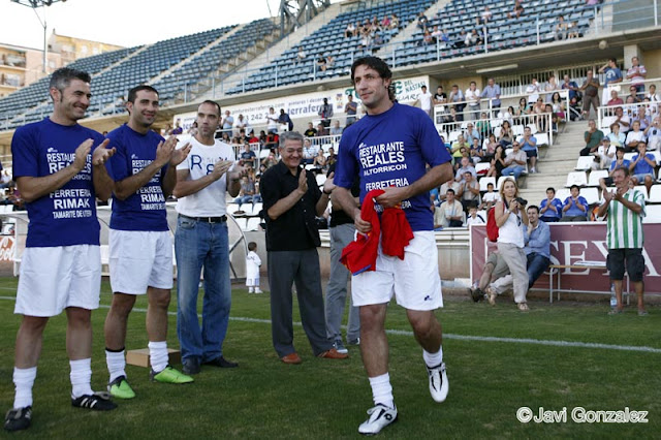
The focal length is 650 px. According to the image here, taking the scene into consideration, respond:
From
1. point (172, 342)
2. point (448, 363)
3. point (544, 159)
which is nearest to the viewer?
point (448, 363)

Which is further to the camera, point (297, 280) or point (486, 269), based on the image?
point (486, 269)

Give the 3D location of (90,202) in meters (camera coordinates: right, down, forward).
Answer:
(-1.63, -0.12, 4.40)

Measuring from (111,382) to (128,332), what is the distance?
3016 millimetres

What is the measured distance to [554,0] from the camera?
81.3 feet

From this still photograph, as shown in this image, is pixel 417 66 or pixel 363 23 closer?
pixel 417 66

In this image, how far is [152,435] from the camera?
12.2ft

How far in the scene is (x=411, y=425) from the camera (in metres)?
3.83

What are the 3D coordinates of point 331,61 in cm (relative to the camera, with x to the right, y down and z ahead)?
(2, -670, 2733)

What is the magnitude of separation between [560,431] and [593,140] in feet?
43.4

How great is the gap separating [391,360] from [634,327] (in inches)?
138

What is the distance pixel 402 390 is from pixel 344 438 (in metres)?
1.14

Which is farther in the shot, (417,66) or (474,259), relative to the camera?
(417,66)

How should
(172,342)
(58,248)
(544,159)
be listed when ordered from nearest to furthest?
(58,248) → (172,342) → (544,159)

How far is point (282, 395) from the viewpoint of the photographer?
181 inches

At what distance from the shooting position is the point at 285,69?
95.8 ft

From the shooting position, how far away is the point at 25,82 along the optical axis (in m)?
70.1

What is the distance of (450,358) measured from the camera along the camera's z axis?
5.69 metres

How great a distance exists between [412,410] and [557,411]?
2.91 ft

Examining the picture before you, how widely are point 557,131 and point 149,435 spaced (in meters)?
16.0

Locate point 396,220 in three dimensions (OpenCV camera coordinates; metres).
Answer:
(0.41, 0.00, 4.04)

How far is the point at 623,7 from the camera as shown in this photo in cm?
2212

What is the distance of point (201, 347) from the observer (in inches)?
218
